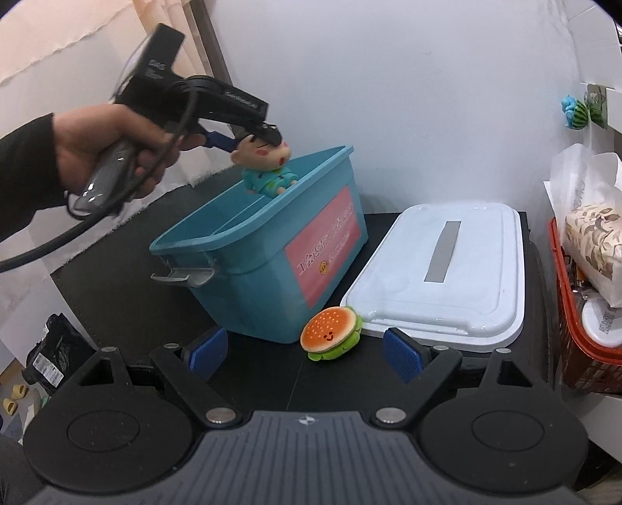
The spot at x=399, y=251 has a depth from the camera of 0.362 m.
Measured from the camera, the spot at x=231, y=48 is 0.465 m away.
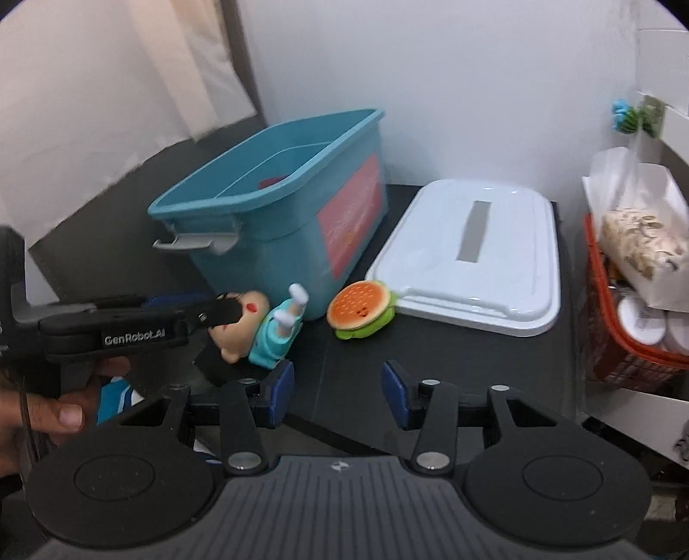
The spot at x=469, y=248 has a depth from the camera of 0.329 m.
Measured from the camera, the spot at x=338, y=350 is 0.293 m away.
